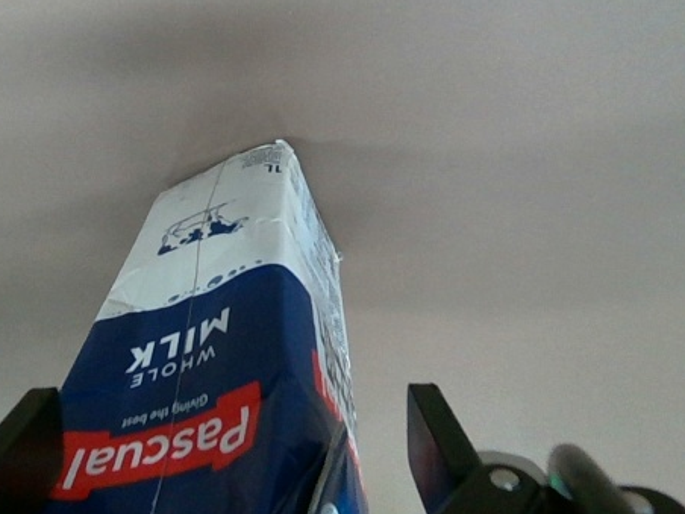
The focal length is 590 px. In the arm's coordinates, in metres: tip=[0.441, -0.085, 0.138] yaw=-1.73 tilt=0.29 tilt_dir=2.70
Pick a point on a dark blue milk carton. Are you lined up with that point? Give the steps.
Dark blue milk carton: pixel (206, 402)
Going straight down, the gripper lands at: (271, 193)
Error right in the image ≈ -0.004 m
Error up in the image ≈ 0.016 m (as if seen from straight overhead; perspective puts the point's pixel below the landing spot)
Image right, in the arm's axes = (cos(yaw), sin(yaw)) = (cos(-1.73), sin(-1.73)) = (-0.159, -0.987)
Image up, in the arm's axes = (-sin(yaw), cos(yaw)) = (0.987, -0.159)
Move = error right × image right + error up × image up = -0.004 × (-0.159, -0.987) + 0.016 × (0.987, -0.159) = (0.016, 0.001) m
New position = tip + move = (0.441, -0.085) + (0.016, 0.001) = (0.457, -0.084) m
Distance to move = √(0.016² + 0.001²) = 0.016 m
Lined up (within 0.02 m)? 0.016 < 0.02, so yes
